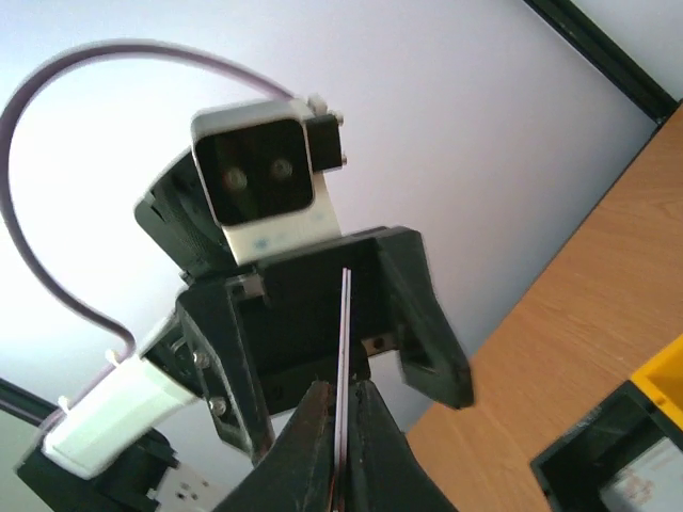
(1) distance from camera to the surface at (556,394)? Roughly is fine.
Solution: around 20 inches
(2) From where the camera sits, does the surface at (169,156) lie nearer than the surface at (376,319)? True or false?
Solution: false
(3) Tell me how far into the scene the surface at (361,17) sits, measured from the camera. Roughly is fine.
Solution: around 25 inches
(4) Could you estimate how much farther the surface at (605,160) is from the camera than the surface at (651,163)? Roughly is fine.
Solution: around 4 inches
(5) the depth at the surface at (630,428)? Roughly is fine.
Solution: around 14 inches
